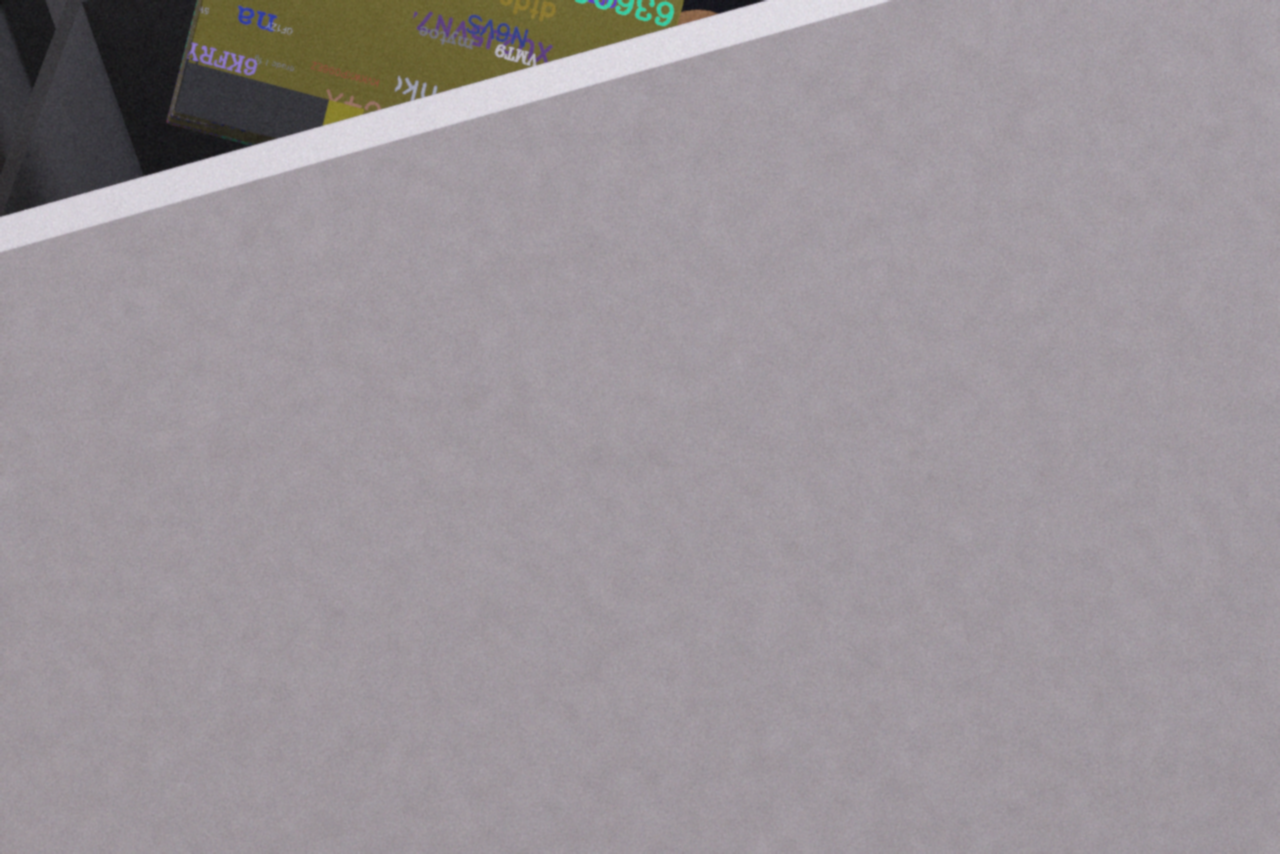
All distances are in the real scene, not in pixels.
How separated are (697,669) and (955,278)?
0.130 meters

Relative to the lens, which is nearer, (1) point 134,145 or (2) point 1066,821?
(2) point 1066,821

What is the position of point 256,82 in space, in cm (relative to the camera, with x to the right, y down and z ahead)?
(-17.7, -15.9, 151.4)

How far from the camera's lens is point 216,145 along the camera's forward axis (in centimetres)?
184.5

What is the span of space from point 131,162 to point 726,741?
1.021m

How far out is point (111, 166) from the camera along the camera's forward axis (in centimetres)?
179.3

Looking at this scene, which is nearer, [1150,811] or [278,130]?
[1150,811]

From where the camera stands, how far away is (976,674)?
0.891 metres

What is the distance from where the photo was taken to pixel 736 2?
1.799m

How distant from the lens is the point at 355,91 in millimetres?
1523

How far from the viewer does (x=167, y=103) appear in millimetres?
1832

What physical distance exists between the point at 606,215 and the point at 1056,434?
13.8 centimetres

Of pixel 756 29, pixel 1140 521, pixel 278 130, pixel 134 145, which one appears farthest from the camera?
pixel 134 145

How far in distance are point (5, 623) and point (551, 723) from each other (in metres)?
0.147

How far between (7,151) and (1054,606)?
43.52 inches

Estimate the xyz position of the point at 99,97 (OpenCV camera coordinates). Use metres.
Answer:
(-0.296, -0.180, 1.797)

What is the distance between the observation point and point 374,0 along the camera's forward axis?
1524 mm

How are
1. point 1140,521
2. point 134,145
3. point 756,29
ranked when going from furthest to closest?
point 134,145
point 1140,521
point 756,29

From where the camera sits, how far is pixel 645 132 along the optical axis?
31.49 inches

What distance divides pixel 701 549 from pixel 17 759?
188 mm

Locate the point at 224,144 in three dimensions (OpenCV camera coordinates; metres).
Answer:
(-0.234, -0.159, 1.845)

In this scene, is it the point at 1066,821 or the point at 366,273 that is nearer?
the point at 366,273

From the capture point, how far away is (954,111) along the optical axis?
0.809 m
